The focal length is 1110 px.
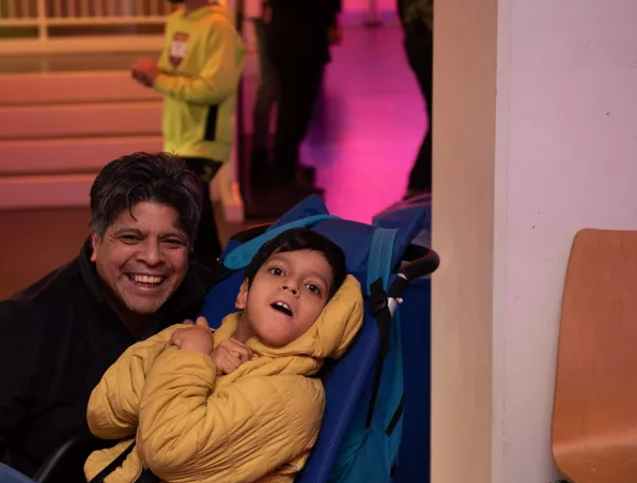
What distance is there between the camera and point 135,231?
223cm

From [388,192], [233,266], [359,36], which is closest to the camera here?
[233,266]

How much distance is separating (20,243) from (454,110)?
14.9 feet

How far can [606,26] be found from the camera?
2596 mm

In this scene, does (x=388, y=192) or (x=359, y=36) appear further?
(x=359, y=36)

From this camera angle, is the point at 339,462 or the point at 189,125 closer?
the point at 339,462

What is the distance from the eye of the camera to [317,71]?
750cm

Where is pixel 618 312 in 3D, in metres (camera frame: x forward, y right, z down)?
(2.71, 0.73, 0.17)

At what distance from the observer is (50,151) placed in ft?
27.0

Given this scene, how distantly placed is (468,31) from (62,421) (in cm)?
134

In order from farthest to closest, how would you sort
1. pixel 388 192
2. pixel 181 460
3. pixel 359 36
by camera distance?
pixel 359 36
pixel 388 192
pixel 181 460

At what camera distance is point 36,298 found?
223 centimetres

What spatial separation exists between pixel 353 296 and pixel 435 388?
1041 mm

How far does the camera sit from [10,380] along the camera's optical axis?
85.0 inches

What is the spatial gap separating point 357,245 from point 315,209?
224mm

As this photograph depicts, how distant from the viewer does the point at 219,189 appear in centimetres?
788

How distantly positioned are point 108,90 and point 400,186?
256 centimetres

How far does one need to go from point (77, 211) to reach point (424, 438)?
15.8ft

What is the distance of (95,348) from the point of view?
7.47ft

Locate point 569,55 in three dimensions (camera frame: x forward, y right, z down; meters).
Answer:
(2.59, 0.58, -0.43)

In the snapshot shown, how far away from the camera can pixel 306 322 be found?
2.20 metres

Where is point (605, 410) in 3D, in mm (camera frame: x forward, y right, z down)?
(2689, 693, 409)

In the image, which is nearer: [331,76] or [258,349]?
[258,349]
